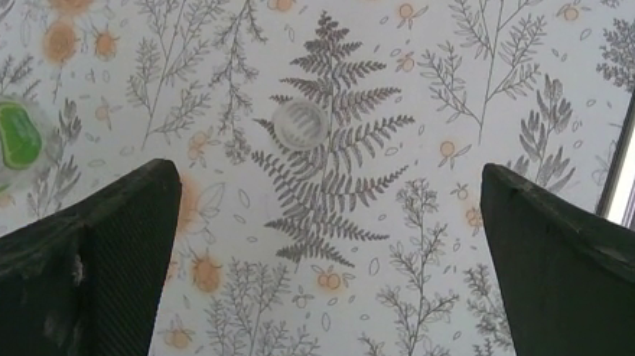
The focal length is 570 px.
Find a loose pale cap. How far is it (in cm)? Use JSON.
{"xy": [300, 124], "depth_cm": 36.1}
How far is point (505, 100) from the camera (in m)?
0.334
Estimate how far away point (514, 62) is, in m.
0.335
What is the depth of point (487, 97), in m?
0.337
